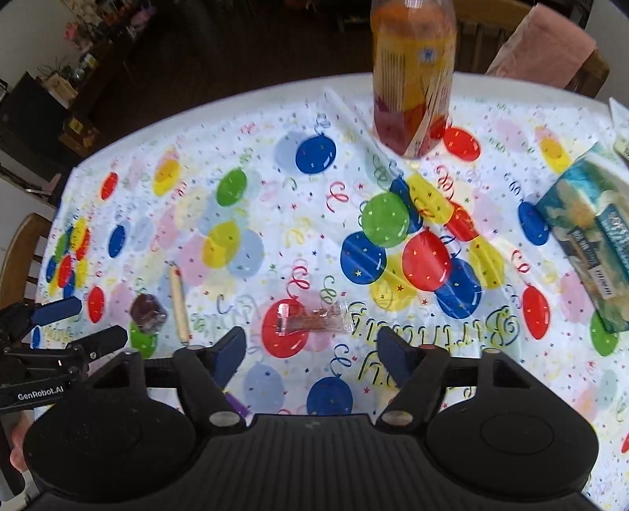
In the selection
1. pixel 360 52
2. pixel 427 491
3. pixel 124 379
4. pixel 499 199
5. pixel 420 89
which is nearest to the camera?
pixel 427 491

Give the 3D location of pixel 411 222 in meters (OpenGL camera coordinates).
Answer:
(0.089, 0.035, -0.248)

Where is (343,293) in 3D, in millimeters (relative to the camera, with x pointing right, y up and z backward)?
(27, -26, -246)

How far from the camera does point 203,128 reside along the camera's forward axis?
13.60 inches

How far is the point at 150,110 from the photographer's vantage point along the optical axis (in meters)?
1.559

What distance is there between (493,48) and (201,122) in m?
0.639

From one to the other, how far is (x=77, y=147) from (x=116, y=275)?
6.842 ft

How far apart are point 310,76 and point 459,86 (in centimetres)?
127.1

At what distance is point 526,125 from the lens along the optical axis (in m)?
0.250

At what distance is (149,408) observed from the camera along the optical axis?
0.176 ft

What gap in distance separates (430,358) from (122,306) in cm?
33.8

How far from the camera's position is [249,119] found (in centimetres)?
33.0

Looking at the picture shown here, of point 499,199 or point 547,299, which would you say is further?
point 499,199

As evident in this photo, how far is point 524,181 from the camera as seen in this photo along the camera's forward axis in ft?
0.769

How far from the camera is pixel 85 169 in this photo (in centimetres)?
40.3

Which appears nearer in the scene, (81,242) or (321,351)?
(321,351)

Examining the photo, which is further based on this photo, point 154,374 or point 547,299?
point 547,299

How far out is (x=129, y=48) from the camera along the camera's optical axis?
1.942 metres

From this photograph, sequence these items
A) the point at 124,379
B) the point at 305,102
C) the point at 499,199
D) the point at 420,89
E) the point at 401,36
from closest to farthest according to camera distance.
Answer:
1. the point at 124,379
2. the point at 401,36
3. the point at 420,89
4. the point at 499,199
5. the point at 305,102

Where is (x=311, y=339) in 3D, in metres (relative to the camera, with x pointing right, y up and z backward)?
(0.000, -0.065, -0.241)

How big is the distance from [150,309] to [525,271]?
0.360 meters

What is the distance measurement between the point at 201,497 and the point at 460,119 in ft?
1.170

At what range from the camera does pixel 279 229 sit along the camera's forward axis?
10.88 inches
